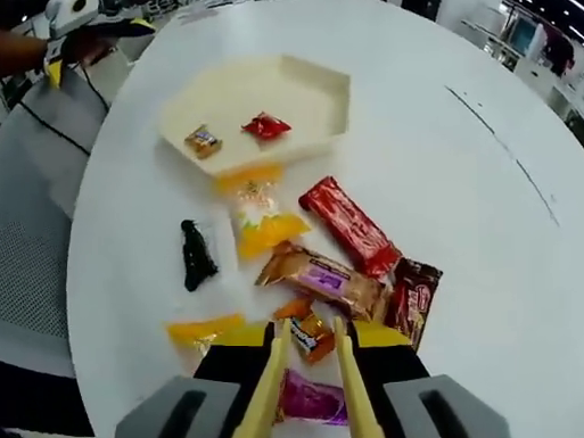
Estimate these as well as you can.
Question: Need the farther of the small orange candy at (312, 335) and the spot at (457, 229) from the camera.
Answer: I think the spot at (457, 229).

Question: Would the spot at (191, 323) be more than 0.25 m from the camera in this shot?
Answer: no

